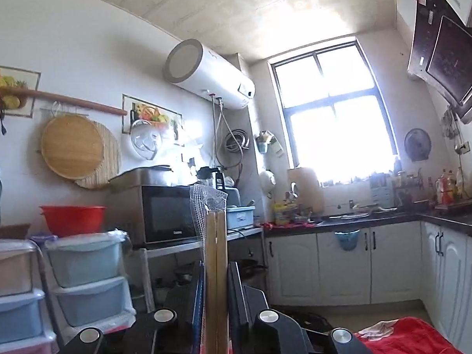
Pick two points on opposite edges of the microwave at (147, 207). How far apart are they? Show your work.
Real span ≈ 25.9 cm
Endpoints: (145, 185), (152, 243)
Span in pixels = √((152 - 145)² + (243 - 185)²) = 58 px
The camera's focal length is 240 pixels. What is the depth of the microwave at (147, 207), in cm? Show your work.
Depth = focal length · real span / span in pixels = 240 · 25.9 / 58 = 107.2 cm
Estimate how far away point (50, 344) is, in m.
0.601
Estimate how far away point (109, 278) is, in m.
0.849
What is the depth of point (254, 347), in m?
0.069
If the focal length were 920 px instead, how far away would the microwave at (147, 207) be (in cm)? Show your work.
Depth = focal length · real span / span in pixels = 920 · 25.9 / 58 = 410.8 cm
